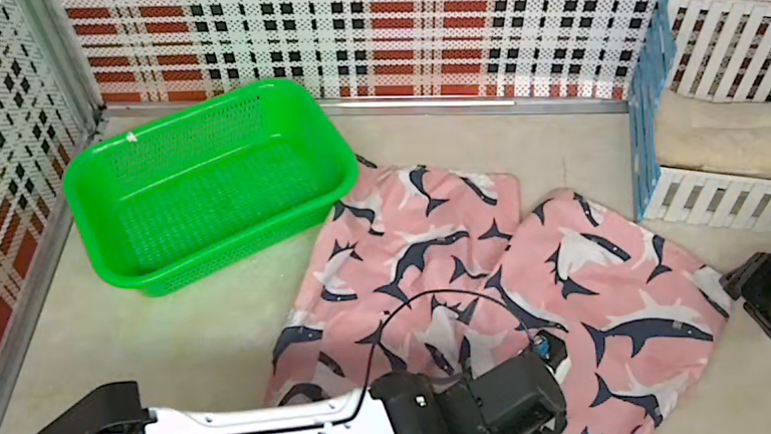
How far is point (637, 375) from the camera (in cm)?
93.1
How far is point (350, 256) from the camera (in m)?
1.022
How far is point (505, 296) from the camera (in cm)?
98.9
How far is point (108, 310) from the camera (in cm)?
99.7
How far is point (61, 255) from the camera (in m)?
1.060
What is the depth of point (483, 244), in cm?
106.4
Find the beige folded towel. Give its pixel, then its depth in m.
(717, 138), 1.100 m
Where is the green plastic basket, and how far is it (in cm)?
(179, 202), 111.0 cm
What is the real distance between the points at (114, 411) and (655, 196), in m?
0.807
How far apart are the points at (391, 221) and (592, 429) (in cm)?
39.9
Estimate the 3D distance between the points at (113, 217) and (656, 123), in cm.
82.3
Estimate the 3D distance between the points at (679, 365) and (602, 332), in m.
0.102
